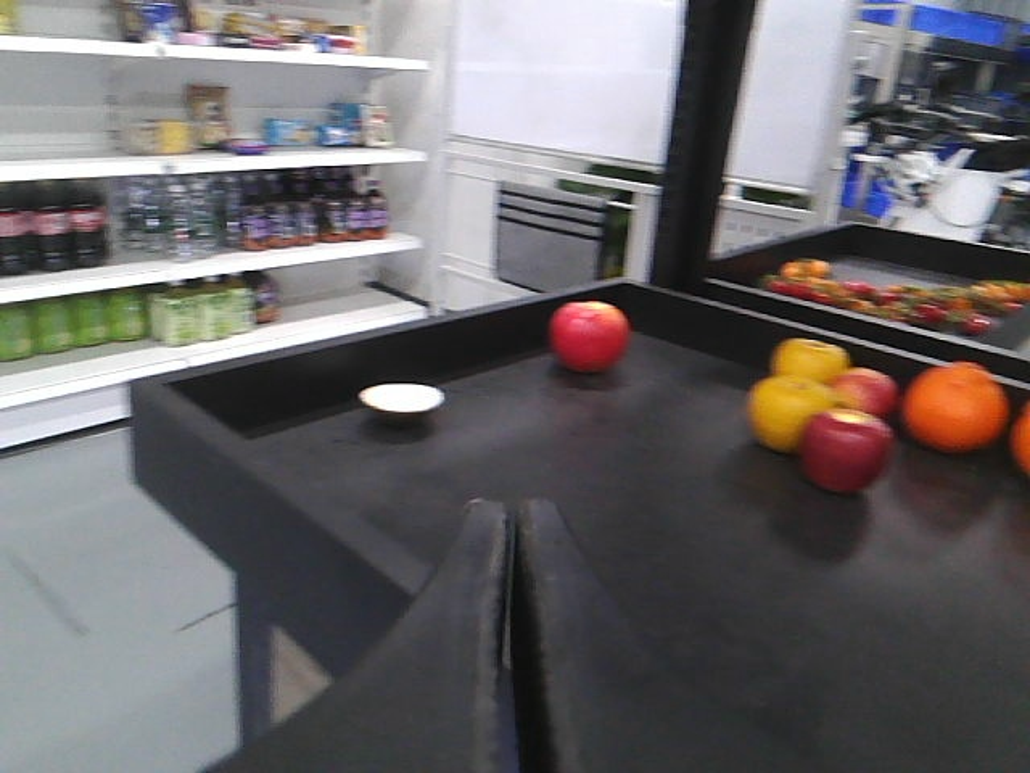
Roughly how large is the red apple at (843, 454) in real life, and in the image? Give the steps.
True size ≈ 7.5 cm
Edge pixels: (835, 490), (854, 411)
Size in the image = √((854 − 835)² + (490 − 411)²) = 81 px
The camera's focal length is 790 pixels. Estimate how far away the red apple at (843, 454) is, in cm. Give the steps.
Depth = focal length × true size ÷ size in the image = 790 × 7.5 ÷ 81 = 73.1 cm
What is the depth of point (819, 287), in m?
1.386
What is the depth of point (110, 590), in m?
1.804
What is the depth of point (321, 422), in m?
0.803
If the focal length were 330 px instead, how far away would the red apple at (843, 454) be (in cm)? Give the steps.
Depth = focal length × true size ÷ size in the image = 330 × 7.5 ÷ 81 = 30.6 cm
